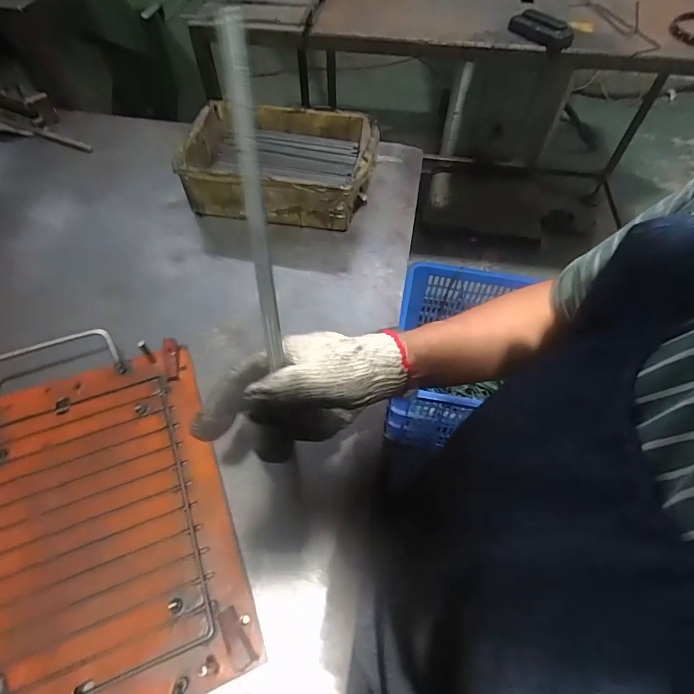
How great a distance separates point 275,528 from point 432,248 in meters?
1.32

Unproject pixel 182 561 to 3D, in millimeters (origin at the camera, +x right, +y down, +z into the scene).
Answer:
(-136, 177, 345)

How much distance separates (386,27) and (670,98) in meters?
2.04

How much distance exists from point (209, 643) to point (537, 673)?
9.77 inches

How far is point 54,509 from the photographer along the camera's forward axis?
36.2cm

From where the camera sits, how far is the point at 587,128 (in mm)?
2005

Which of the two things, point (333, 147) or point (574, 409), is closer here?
point (574, 409)

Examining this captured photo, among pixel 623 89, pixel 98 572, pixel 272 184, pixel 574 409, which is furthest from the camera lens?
pixel 623 89

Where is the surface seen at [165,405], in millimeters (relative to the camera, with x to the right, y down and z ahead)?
(-183, 59, 422)

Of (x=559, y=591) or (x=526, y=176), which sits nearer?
(x=559, y=591)

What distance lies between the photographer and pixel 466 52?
28.15 inches

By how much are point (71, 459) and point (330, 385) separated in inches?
10.88

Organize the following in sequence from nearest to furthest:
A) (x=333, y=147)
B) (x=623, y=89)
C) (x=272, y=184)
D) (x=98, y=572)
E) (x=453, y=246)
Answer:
(x=98, y=572) < (x=272, y=184) < (x=333, y=147) < (x=453, y=246) < (x=623, y=89)

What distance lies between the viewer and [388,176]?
646 millimetres

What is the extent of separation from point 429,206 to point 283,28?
0.96 m

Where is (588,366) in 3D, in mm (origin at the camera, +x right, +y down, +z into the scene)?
(133, 11, 230)

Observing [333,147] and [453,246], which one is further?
[453,246]

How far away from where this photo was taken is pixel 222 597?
1.102 ft

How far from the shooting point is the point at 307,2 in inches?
30.56

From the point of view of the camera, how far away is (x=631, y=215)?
1676 millimetres

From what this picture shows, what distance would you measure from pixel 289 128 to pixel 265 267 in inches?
17.77

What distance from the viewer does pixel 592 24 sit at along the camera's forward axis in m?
0.71

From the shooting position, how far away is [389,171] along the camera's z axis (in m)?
0.65
